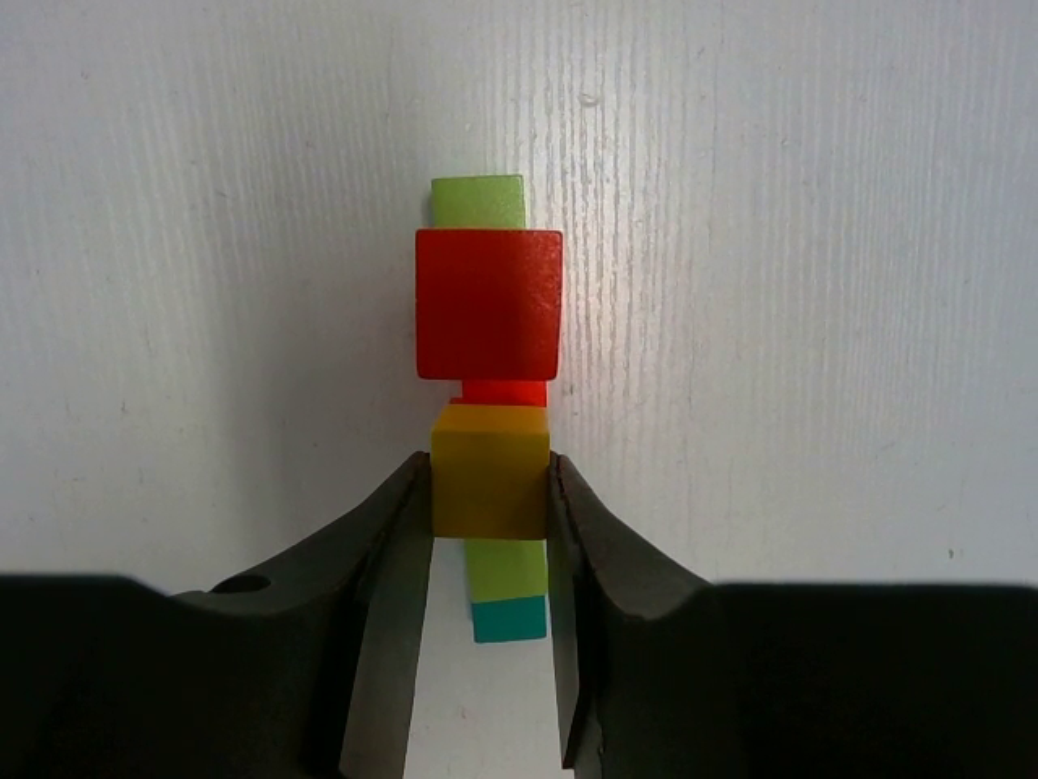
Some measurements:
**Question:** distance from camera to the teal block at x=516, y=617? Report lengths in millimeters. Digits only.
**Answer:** 214

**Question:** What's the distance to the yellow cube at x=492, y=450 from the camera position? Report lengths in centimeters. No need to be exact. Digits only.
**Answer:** 13

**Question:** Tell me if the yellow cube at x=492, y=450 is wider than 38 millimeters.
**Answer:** No

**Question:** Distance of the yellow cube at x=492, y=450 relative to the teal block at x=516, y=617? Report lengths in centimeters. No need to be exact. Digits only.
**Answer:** 10

